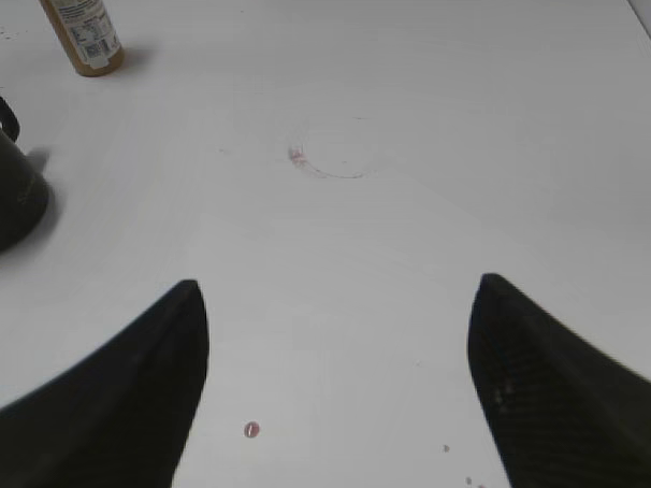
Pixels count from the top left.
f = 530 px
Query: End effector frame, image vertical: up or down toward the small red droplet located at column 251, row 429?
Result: down
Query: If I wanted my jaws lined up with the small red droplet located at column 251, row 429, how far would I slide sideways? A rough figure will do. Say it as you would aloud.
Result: fifty-one millimetres left
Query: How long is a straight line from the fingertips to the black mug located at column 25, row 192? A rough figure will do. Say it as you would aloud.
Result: three hundred fifty-six millimetres
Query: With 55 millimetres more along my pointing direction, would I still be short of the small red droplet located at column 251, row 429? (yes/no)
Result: yes
